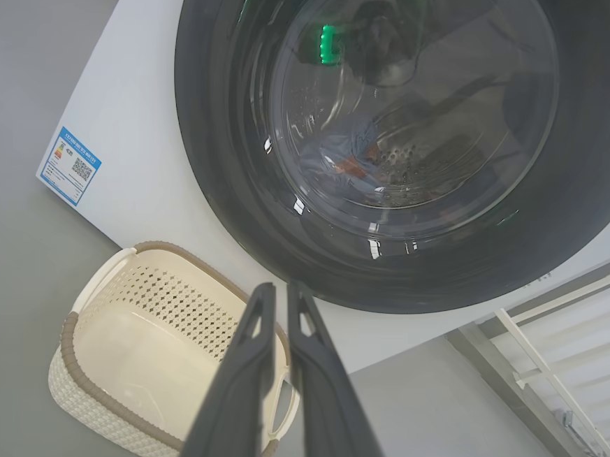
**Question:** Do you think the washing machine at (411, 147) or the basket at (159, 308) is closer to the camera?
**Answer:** washing machine

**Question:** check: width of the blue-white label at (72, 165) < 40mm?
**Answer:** No

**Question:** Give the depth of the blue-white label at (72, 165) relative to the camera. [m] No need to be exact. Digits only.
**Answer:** 0.49

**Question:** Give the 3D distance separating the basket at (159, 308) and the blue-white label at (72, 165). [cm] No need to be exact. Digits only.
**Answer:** 25

